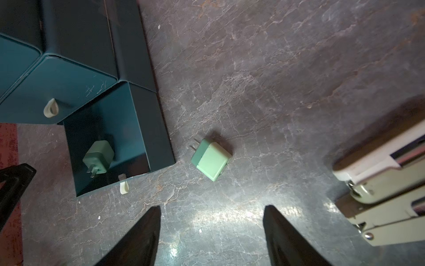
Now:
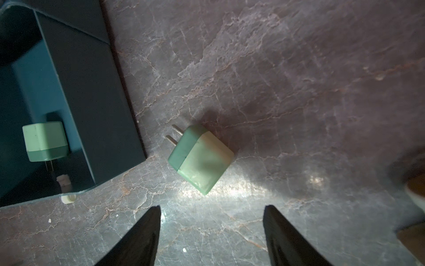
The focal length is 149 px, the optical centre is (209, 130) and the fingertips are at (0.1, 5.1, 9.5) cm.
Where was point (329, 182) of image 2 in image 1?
[291, 170]
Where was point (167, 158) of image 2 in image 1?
[189, 161]
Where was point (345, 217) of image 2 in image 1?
[304, 193]
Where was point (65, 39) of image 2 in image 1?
[138, 93]
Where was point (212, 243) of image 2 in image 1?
[220, 222]
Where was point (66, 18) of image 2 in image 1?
[139, 83]
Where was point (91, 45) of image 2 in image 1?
[148, 95]
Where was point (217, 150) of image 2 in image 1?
[221, 152]
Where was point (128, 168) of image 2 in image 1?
[165, 167]
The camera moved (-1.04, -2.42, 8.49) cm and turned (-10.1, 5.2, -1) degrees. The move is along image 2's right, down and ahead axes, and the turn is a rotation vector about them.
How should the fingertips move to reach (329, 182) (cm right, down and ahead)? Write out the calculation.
Same point in image 1: (291, 170)
Lens distortion: small
Without the rotation = (291, 170) rotated by (10.1, -5.2, 1) degrees = (272, 143)
Disparity in x = 272 − 329 = -57 px
Pixels from centre = 272 − 209 = 63 px
Depth = (focal length × move right − pixels from centre × move ahead) / disparity = (149 × (-1.04) − 63 × 8.49) / (-57) = (-154.96 − 534.87) / (-57) = -689.83 / (-57) = 12.1 cm
Right of the camera ≈ 9.8 cm
Down from the camera ≈ 3.9 cm
From the fingertips = (right, down, depth) − fingertips = (9.8, 3.9, 12.1) − (0.1, 5.1, 9.5) = (9.7, -1.2, 2.6) cm
Between the fingers? no
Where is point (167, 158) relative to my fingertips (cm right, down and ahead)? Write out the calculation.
Same point in image 1: (189, 161)
Lens distortion: small
Without the rotation = (189, 161) rotated by (10.1, -5.2, 1) degrees = (175, 134)
Disparity in y = 134 − 158 = -24 px
Pixels from centre = 134 − 130 = 4 px
Depth = (focal length × move down − pixels from centre × move ahead) / disparity = (149 × (-2.42) − 4 × 8.49) / (-24) = (-360.58 − 33.96) / (-24) = -394.54 / (-24) = 16.4 cm
Right of the camera ≈ -4.7 cm
Down from the camera ≈ 2.9 cm
From the fingertips = (right, down, depth) − fingertips = (-4.7, 2.9, 16.4) − (0.1, 5.1, 9.5) = (-4.8, -2.2, 6.9) cm
Between the fingers? no
